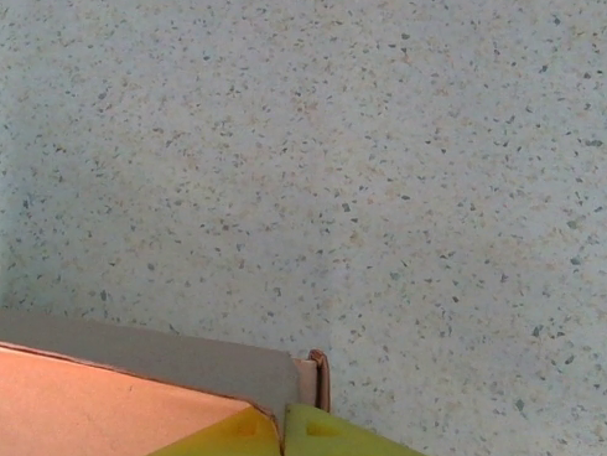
### Which lies at a shorter distance from the camera: the spot at pixel 171,187 or the box at 29,414?
The box at 29,414.

### Which lies at a shorter distance from the camera: the spot at pixel 522,139 or the spot at pixel 16,79?
The spot at pixel 522,139.

### Which lies at a shorter distance from the camera: the spot at pixel 152,298 or the spot at pixel 273,99?
The spot at pixel 152,298.

### For this image, determine the depth of the spot at pixel 432,43.
267 millimeters.

### If I'm looking through this camera, how far away is the spot at pixel 11,258?
239 millimeters.

### Distance of the box at 29,414 relative to the spot at pixel 273,99?
202 millimeters.

